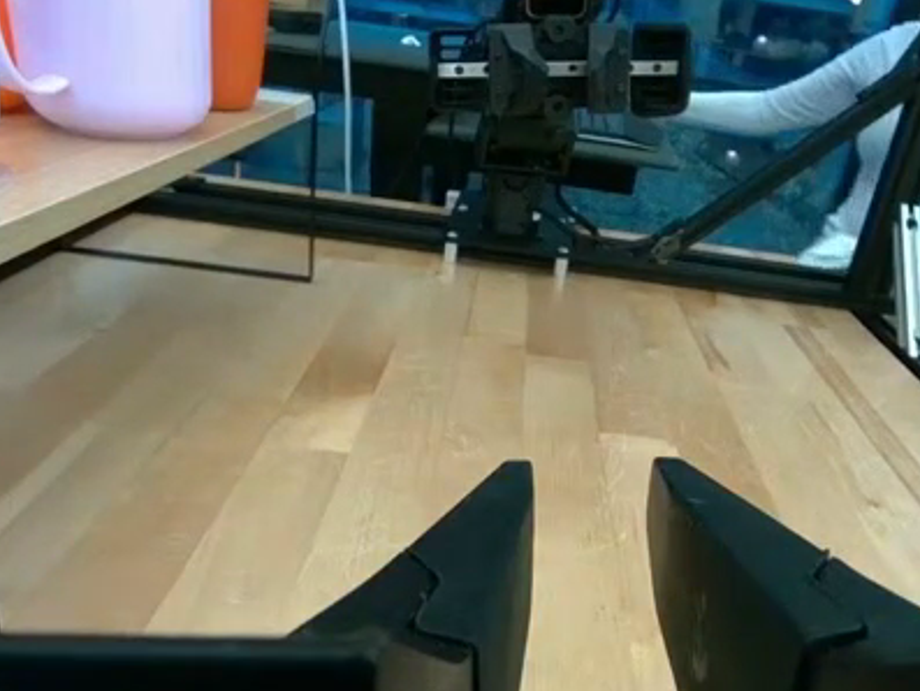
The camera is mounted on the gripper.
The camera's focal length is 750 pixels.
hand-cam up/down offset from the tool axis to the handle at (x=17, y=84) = Up: 2.3 in
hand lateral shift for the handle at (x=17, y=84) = Left: 8.8 in
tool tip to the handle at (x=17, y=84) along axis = 9.3 in
